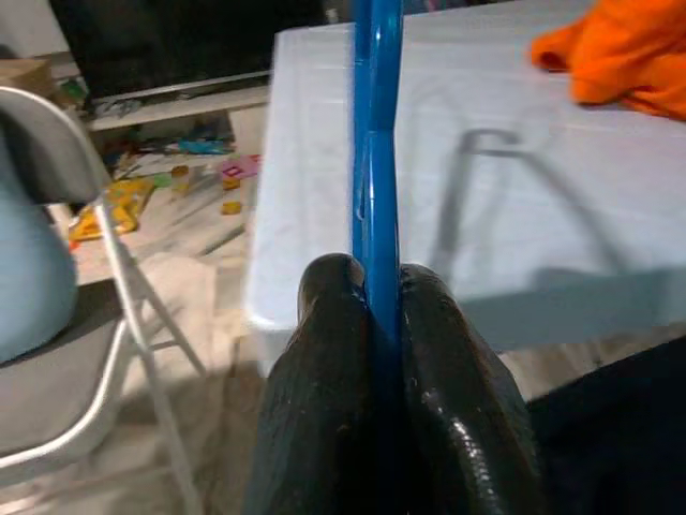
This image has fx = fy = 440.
camera proximity the grey folding chair at pixel (75,353) vs point (381,26) = Point (381,26).
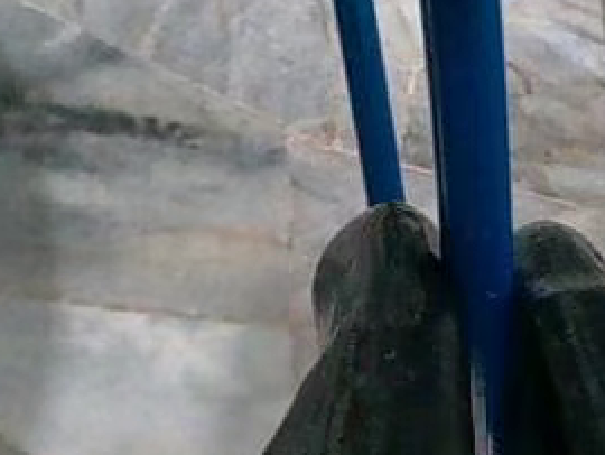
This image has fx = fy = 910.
camera proximity point (547,234) vs point (209,70) = Point (547,234).
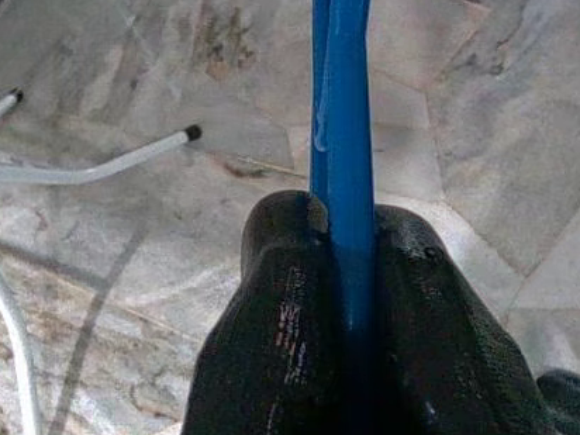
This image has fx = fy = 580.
camera proximity point (545,145) vs point (68,165) = Point (545,145).
